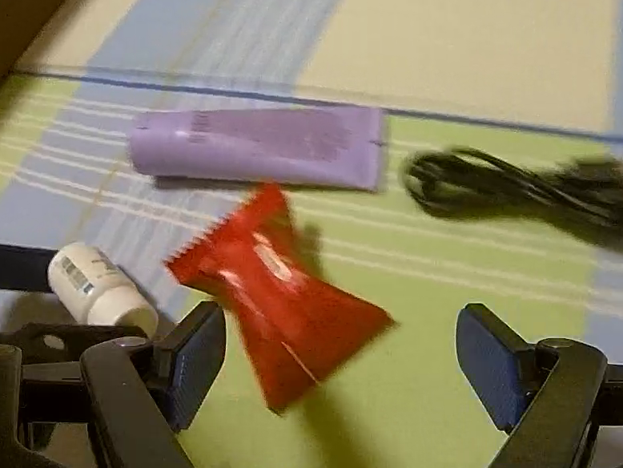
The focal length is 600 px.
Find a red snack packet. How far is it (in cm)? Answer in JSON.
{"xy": [299, 327], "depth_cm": 18.9}
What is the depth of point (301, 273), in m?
0.194
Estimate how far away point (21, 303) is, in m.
0.242
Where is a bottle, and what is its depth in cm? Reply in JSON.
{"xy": [90, 284], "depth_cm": 21.2}
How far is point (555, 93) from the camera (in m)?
0.248
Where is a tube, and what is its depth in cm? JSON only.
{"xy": [330, 147], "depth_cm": 24.8}
